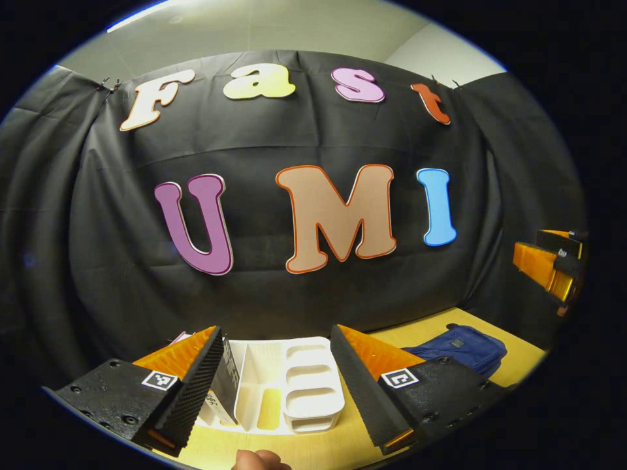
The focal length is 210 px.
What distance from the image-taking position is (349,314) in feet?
2.039

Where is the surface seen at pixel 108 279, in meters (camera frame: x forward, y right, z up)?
(0.390, -0.615, -0.155)

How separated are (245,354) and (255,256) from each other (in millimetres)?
290

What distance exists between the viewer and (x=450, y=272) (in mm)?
673

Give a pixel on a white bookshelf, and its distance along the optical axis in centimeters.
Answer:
[285,386], 26.4 centimeters

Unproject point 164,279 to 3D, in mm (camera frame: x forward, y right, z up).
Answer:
(526, -467, -164)

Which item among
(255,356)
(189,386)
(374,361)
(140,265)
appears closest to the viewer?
(189,386)

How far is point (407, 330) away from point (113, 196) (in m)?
1.179

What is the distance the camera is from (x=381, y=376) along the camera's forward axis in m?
0.069

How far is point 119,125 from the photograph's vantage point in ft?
1.478

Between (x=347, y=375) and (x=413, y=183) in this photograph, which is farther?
(x=413, y=183)

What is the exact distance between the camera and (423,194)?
613 millimetres

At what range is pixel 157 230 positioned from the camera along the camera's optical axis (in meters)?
0.517

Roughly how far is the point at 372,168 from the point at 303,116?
0.269 metres

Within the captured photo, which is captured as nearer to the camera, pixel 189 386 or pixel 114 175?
pixel 189 386

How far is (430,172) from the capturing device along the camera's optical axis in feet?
2.008

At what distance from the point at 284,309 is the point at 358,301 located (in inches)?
9.06

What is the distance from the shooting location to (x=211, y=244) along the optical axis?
18.39 inches

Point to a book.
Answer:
(226, 382)

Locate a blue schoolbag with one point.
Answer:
(462,346)
